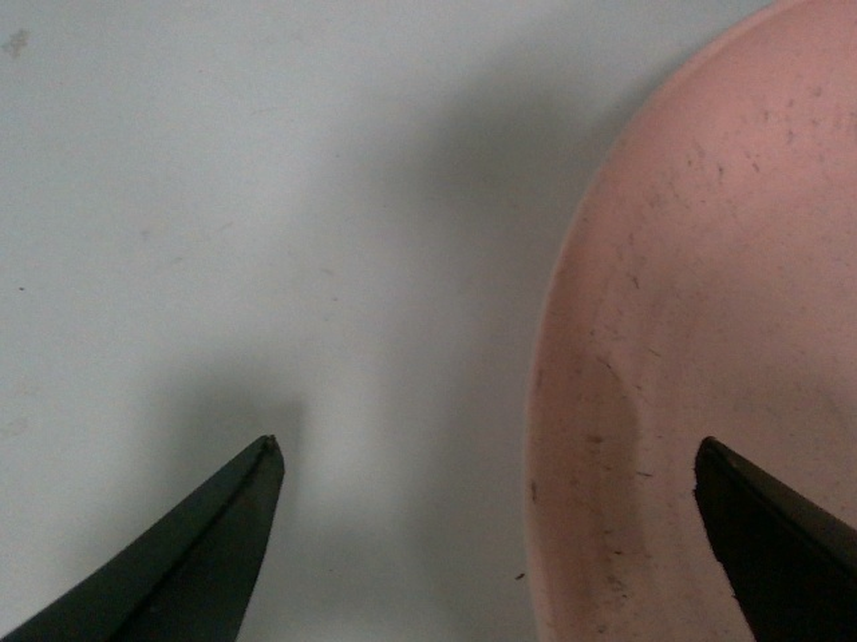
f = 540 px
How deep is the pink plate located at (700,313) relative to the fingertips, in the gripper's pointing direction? In the gripper's forward direction, the gap from the tips to the pink plate located at (700,313) measures 2.8 centimeters.
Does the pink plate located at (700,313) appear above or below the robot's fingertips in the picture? The pink plate located at (700,313) appears above the robot's fingertips in the picture.
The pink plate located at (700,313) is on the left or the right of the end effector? The pink plate located at (700,313) lies to the gripper's right.
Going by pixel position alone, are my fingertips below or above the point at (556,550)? In the shot, the fingertips are above the point at (556,550).
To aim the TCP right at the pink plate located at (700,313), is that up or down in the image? For pointing at the pink plate located at (700,313), the required shift in the wrist image is up.
